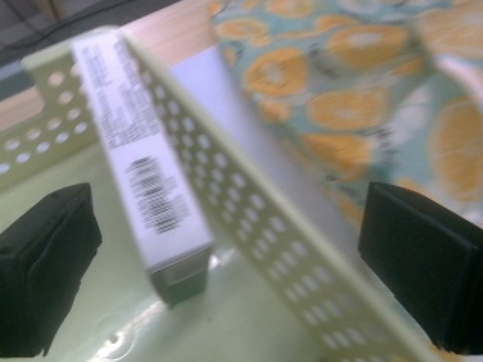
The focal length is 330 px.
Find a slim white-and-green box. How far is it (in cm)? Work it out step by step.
Pixel: (150, 185)
Edges: (115, 176), (173, 154)
Size in the image = √((173 - 115)² + (176 - 154)²) = 62 px
Physical size ≈ 2.7 cm
Depth = focal length · physical size / size in the image = 330 · 2.7 / 62 = 14.4 cm
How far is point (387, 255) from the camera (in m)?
0.081
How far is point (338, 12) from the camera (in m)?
0.335
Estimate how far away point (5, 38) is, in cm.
123.0
